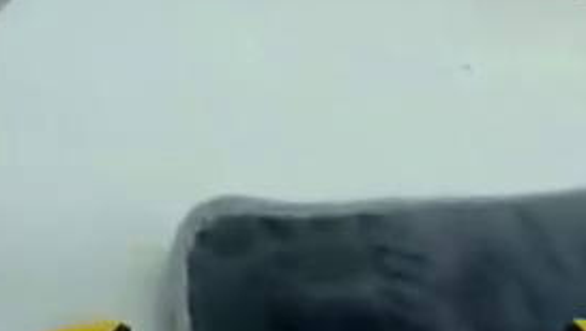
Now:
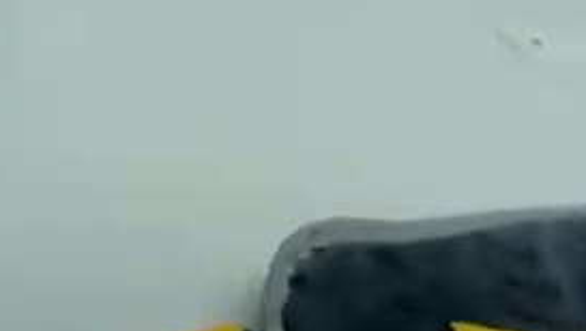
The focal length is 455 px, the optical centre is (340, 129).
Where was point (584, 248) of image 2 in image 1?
[467, 231]
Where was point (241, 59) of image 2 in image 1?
[191, 96]
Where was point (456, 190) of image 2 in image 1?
[352, 188]
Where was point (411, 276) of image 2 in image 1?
[294, 245]
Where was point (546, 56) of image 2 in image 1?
[474, 80]
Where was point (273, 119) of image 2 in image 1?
[210, 140]
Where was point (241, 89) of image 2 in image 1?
[188, 119]
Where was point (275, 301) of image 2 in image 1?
[183, 252]
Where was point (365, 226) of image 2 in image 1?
[263, 210]
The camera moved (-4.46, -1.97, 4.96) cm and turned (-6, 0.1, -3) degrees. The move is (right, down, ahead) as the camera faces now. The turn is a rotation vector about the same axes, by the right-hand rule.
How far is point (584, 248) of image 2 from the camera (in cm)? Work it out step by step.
In image 1: (467, 231)
Lens distortion: too large to triangulate
Depth ≈ 17.1 cm
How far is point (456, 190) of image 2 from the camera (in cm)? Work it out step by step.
In image 1: (352, 188)
Lens distortion: small
With the camera's turn undone = (352, 188) rotated by (6, -0.1, 3) degrees = (349, 141)
Parallax in x = 349 - 456 = -107 px
Pixels from centre = 349 - 340 = 9 px
Depth = (focal length * move right - pixels from centre * move ahead) / parallax = (455 * (-4.46) - 9 * 4.96) / (-107) = (-2029.3 - 44.64) / (-107) = -2073.94 / (-107) = 19.4 cm
